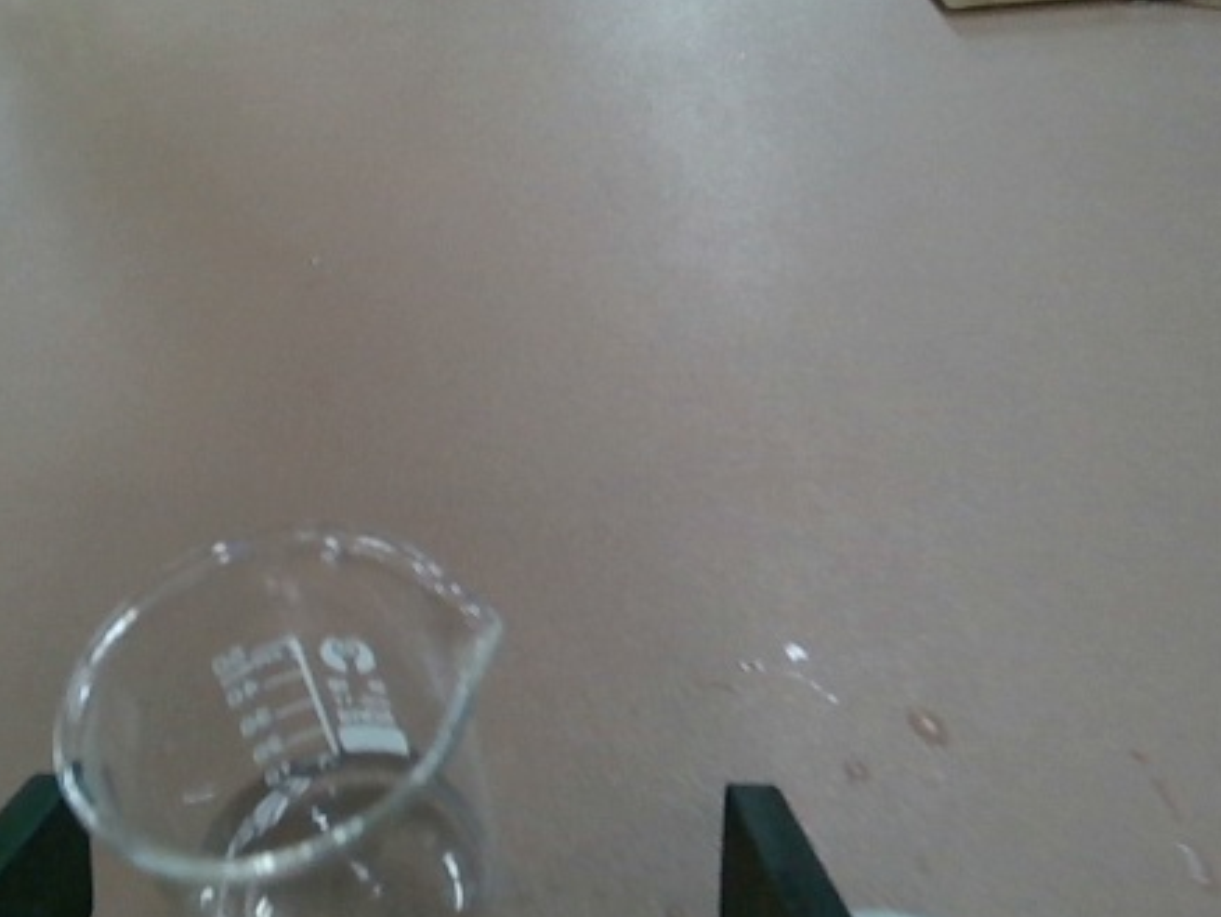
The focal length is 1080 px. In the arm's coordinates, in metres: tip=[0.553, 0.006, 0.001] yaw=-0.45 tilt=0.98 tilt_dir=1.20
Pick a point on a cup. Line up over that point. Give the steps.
Cup: pixel (266, 742)
Where the gripper would land: (415, 803)
Gap right in the image ≈ -0.023 m
Gap up in the image ≈ 0.009 m
Image right, in the arm's axes = (cos(yaw), sin(yaw)) = (cos(-0.45), sin(-0.45)) = (0.900, -0.435)
Image up, in the arm's axes = (-sin(yaw), cos(yaw)) = (0.435, 0.900)
Move = gap right × image right + gap up × image up = -0.023 × (0.900, -0.435) + 0.009 × (0.435, 0.900) = (-0.017, 0.018) m
New position = tip + move = (0.553, 0.006) + (-0.017, 0.018) = (0.536, 0.024) m
Distance to move = √((-0.017)² + 0.018²) = 0.025 m
Lined up before the move (within 0.02 m)? 0.025 ≥ 0.02, so no
